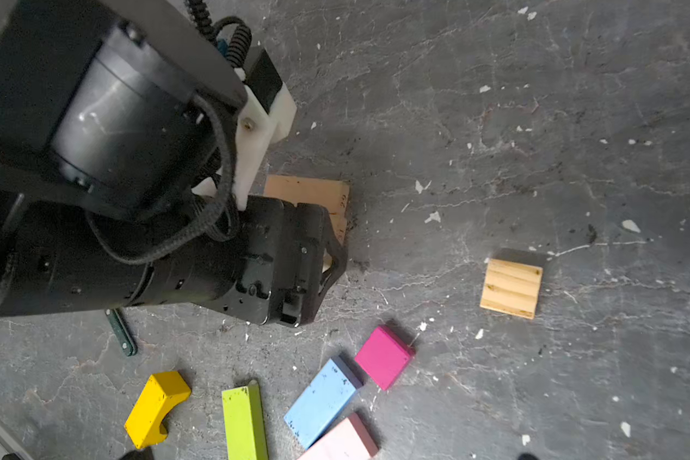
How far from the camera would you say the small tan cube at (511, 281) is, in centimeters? About 21.9 cm
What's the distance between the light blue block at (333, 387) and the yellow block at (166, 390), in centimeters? About 16.4 cm
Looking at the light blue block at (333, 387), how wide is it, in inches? About 1.2 in
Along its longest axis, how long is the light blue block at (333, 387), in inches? About 2.5 in
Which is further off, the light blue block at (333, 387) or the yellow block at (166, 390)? The yellow block
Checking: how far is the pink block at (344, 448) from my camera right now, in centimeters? About 25.3 cm
